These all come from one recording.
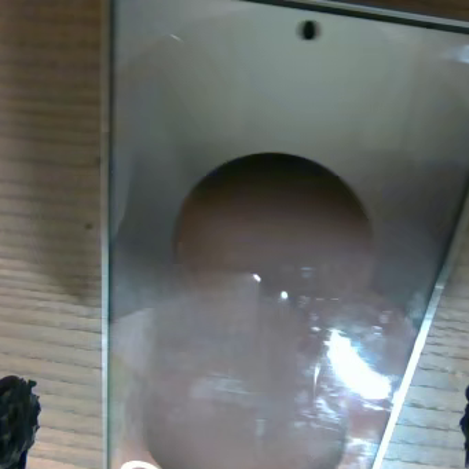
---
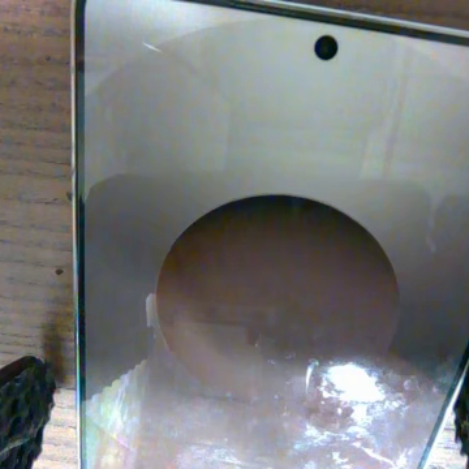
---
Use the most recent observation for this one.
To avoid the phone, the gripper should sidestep left.
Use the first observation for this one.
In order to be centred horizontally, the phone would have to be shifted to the left.
